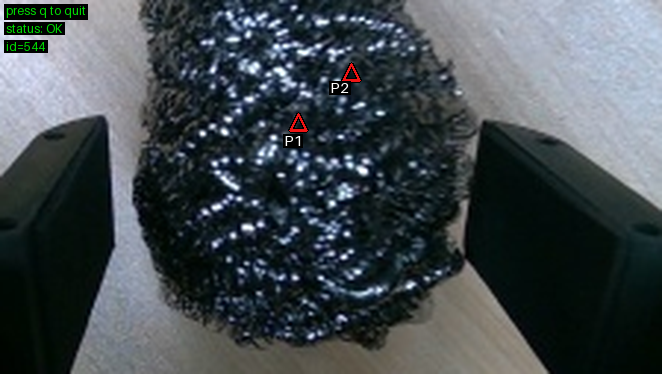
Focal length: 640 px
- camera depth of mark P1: 7.7 cm
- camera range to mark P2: 7.8 cm
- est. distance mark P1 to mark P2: 0.9 cm
